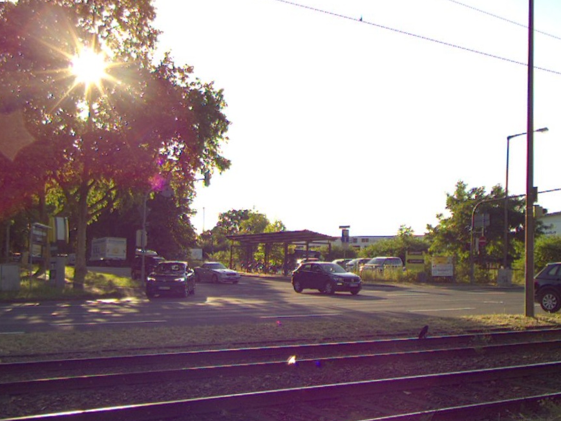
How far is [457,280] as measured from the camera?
42.4 m

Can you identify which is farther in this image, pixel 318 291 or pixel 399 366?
pixel 318 291

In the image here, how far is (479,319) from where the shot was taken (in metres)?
15.6

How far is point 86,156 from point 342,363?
30.9 m

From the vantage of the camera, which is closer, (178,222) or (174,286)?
(174,286)

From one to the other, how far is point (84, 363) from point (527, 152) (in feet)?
45.1

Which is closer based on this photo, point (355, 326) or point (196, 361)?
point (196, 361)

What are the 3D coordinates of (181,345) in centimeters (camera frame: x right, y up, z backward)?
(-169, -221, -1066)

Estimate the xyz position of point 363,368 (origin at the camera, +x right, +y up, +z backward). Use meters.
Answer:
(1.13, -2.10, -8.73)

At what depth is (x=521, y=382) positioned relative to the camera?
8461 millimetres

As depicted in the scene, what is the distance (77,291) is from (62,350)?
18.3 m

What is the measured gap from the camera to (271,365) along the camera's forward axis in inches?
357

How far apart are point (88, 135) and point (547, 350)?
3141 cm

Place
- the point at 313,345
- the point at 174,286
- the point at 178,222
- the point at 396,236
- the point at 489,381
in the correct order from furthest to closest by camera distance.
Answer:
the point at 178,222 → the point at 396,236 → the point at 174,286 → the point at 313,345 → the point at 489,381

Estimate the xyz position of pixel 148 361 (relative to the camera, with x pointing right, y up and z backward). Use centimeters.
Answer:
(-205, -224, -957)

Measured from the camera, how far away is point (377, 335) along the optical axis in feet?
40.4

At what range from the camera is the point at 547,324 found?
15338mm

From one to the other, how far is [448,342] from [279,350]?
295 cm

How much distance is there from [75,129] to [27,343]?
99.0ft

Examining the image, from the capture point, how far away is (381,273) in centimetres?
4520

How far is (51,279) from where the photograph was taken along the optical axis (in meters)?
29.6

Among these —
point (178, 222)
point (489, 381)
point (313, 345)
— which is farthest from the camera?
point (178, 222)

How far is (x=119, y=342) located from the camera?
10.3 meters
